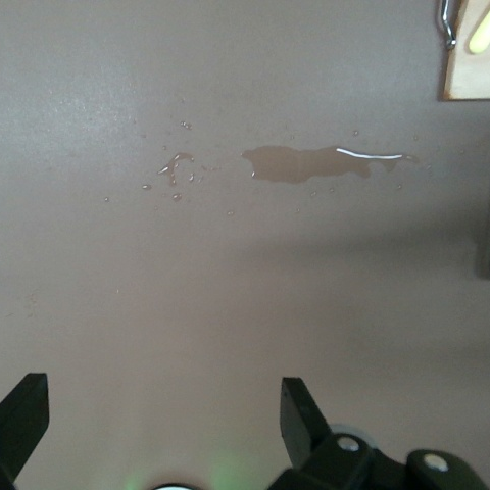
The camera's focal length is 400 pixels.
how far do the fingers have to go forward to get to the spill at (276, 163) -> About 37.6 cm
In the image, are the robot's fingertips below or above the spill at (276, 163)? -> Below
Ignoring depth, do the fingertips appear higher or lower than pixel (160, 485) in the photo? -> Higher
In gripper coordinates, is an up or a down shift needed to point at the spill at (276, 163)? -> Up
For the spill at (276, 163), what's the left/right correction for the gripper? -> Right: 12.4 cm
